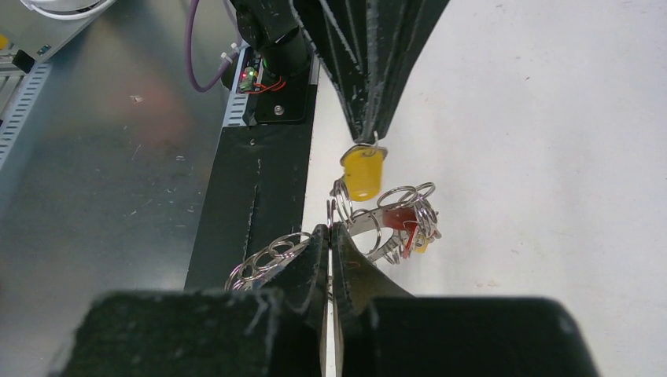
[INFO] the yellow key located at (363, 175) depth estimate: 18.3 centimetres.
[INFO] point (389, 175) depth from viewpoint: 40.1 centimetres.
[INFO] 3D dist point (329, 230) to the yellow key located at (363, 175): 5.5 centimetres.
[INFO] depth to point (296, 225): 39.5 centimetres.
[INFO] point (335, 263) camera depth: 10.1 centimetres.
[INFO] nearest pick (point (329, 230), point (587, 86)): Point (329, 230).
